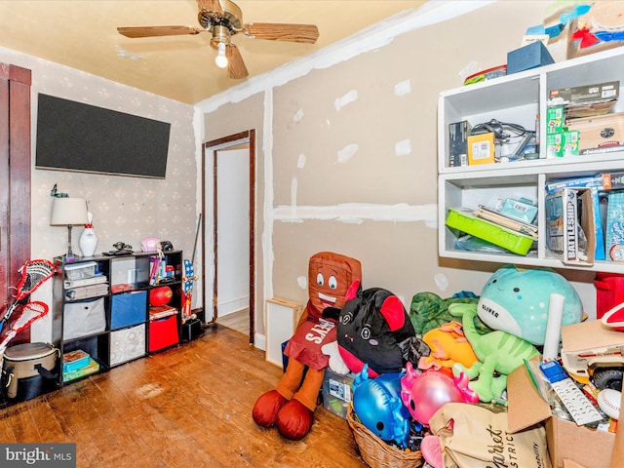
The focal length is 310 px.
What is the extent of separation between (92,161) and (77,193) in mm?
325

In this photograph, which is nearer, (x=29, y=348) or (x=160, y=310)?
(x=29, y=348)

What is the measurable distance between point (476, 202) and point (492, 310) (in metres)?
0.68

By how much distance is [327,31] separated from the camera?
2160 millimetres

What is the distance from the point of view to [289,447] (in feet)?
5.70

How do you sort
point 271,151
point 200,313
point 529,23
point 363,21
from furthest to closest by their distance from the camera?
point 200,313 → point 271,151 → point 363,21 → point 529,23

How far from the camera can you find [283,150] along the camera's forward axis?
2809mm

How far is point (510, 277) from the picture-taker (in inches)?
55.7

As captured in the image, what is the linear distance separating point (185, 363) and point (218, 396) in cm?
69

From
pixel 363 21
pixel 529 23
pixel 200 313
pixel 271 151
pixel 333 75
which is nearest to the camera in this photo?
pixel 529 23

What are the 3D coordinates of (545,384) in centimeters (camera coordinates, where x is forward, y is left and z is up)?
(114, -87, -56)

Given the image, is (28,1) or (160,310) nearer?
(28,1)

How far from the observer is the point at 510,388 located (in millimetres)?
1249

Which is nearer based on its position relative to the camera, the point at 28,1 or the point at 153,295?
the point at 28,1

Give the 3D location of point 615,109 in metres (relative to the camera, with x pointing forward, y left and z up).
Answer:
(1.44, -1.42, 0.58)

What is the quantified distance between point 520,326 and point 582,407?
0.37 m

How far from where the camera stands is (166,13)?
1.96m

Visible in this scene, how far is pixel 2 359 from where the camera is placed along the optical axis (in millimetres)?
2201

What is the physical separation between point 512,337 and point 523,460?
48 cm

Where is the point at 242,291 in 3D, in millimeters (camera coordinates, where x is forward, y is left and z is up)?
(4234, 960, -786)

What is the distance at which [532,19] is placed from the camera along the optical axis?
5.30 feet

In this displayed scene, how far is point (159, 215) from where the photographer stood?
10.9ft

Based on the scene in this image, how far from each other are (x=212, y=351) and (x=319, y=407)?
1340 millimetres
